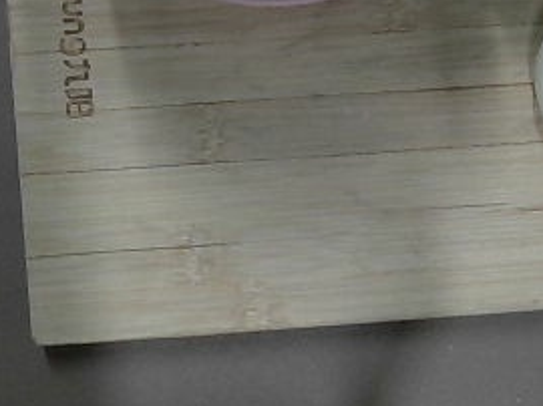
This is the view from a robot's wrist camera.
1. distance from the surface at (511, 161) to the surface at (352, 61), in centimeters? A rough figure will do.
Straight line: 7 centimeters.
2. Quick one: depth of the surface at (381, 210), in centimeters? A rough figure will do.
About 35 centimeters.
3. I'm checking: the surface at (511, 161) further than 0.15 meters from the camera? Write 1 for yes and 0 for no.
1
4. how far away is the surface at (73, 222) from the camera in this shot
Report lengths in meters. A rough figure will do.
Close to 0.35 meters.
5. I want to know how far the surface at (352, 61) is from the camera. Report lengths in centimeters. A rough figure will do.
Close to 35 centimeters.
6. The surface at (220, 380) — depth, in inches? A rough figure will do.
Maybe 14 inches.
